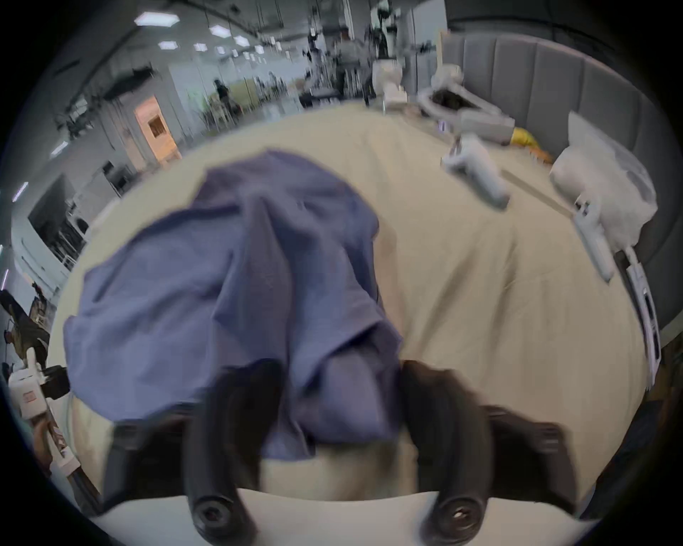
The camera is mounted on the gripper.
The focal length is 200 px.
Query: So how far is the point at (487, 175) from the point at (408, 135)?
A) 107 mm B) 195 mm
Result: B) 195 mm
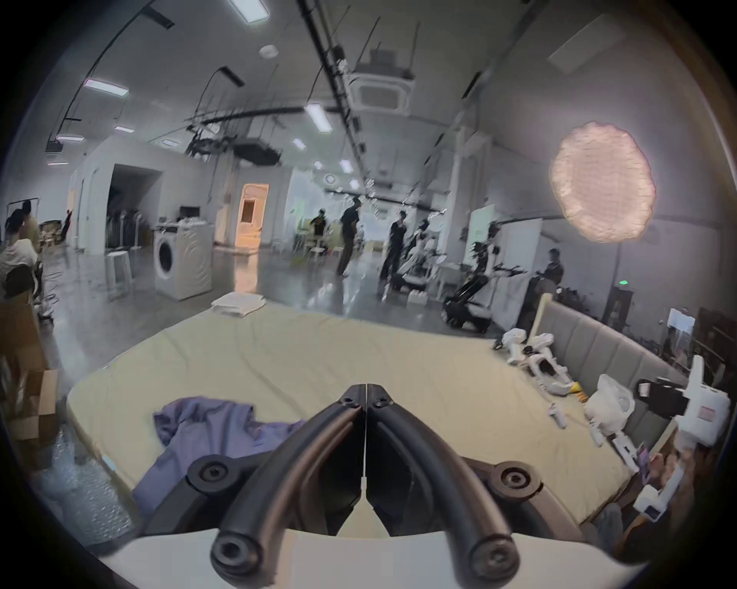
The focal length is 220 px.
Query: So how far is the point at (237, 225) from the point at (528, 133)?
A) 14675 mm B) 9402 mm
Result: B) 9402 mm
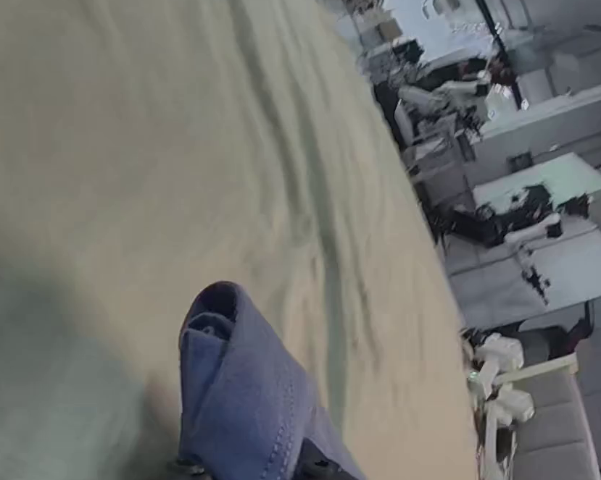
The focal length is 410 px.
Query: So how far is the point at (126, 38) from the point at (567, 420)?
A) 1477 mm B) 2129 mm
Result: A) 1477 mm
